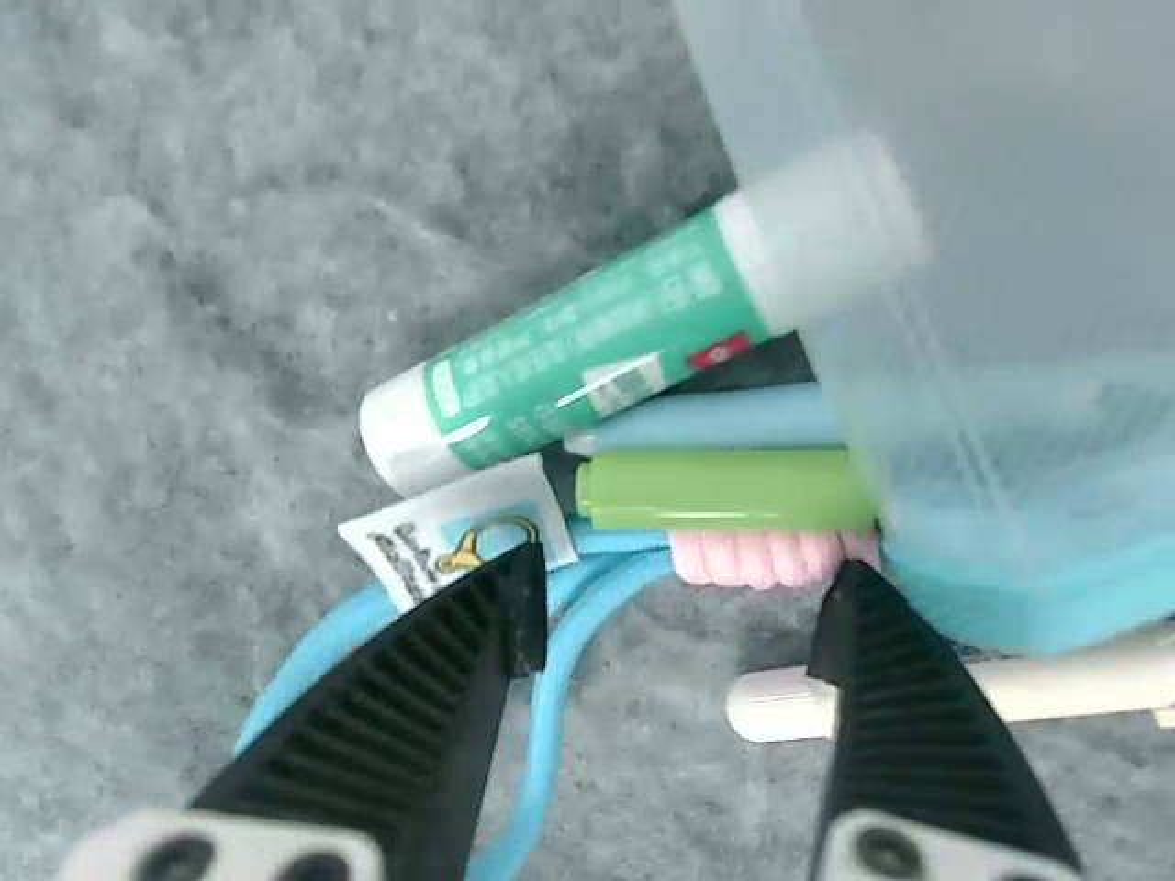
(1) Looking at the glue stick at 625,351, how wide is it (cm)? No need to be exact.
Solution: 2 cm.
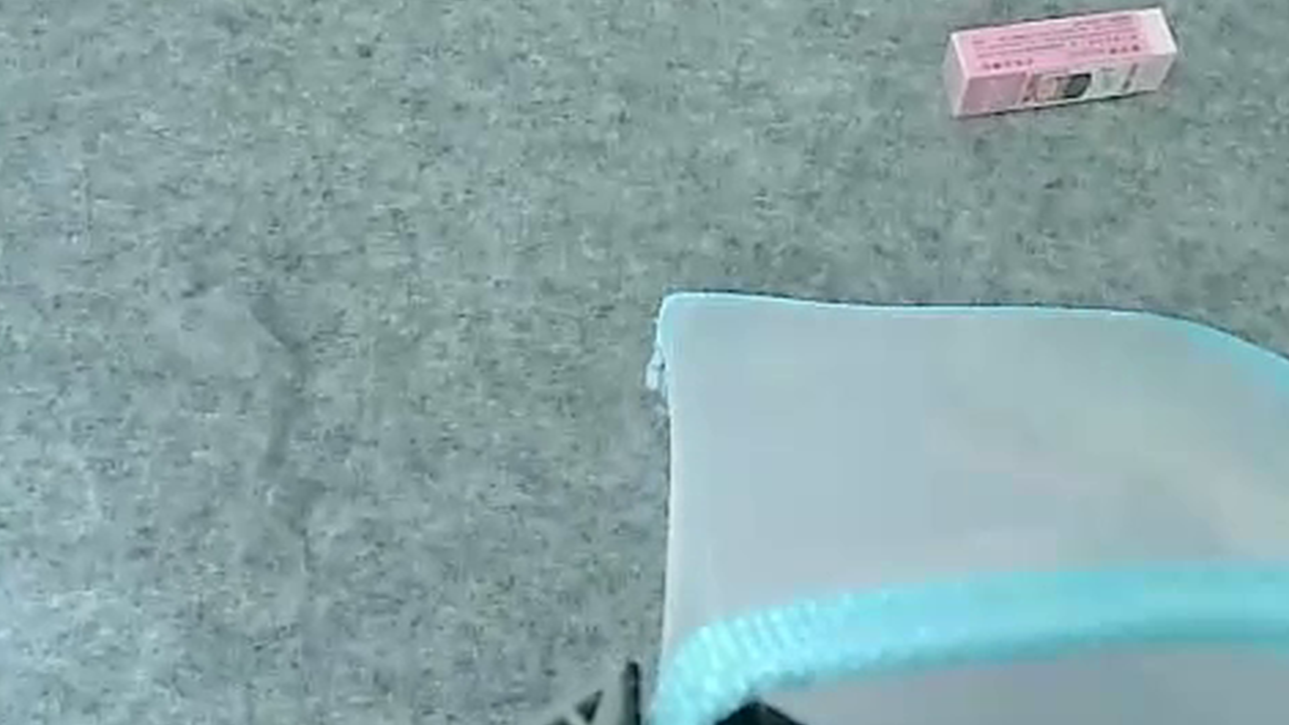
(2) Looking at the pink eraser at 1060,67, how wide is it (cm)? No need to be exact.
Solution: 2 cm.
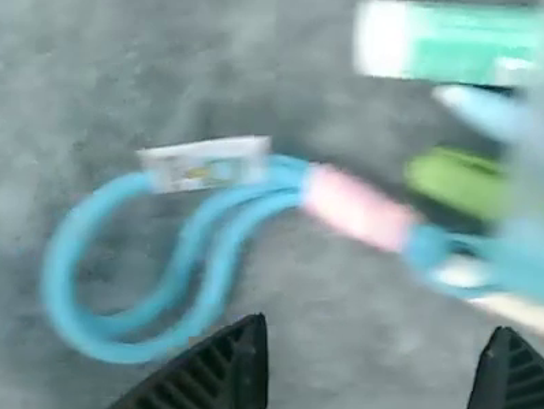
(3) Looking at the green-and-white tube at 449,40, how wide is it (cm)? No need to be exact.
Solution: 2 cm.
